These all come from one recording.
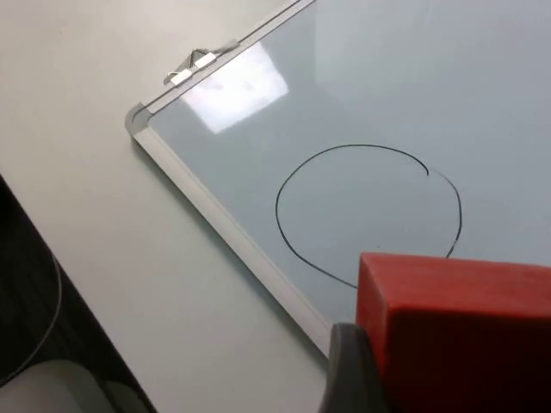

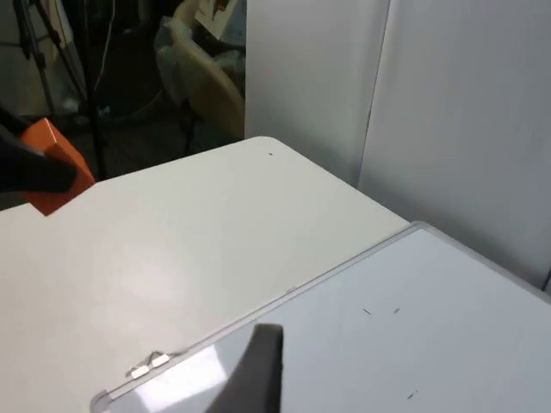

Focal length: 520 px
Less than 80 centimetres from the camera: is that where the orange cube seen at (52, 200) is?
yes
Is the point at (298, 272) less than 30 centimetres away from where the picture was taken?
no
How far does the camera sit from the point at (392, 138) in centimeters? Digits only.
93.1
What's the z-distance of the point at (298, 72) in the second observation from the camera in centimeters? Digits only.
107.5
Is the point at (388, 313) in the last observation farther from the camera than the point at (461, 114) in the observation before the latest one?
yes
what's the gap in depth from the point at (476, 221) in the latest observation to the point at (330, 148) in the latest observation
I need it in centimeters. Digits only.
23.3
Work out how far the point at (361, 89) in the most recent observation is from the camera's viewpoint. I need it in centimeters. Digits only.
95.3
